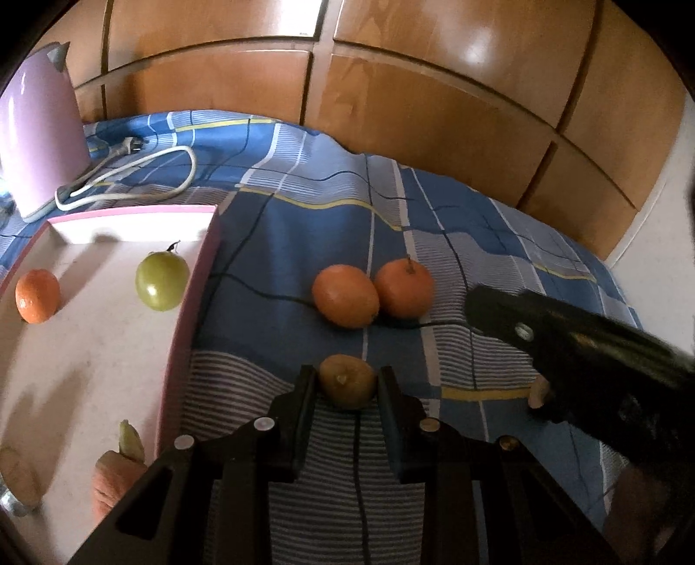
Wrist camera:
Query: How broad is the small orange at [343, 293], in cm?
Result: 3.9 centimeters or so.
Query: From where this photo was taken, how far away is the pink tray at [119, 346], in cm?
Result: 10.8 centimeters from the camera.
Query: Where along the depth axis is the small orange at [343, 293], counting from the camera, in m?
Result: Approximately 0.142 meters.
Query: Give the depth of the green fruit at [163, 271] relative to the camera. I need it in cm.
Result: That's 11.6 centimeters.
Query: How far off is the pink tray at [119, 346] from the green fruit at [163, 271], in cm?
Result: ~5.1 centimeters
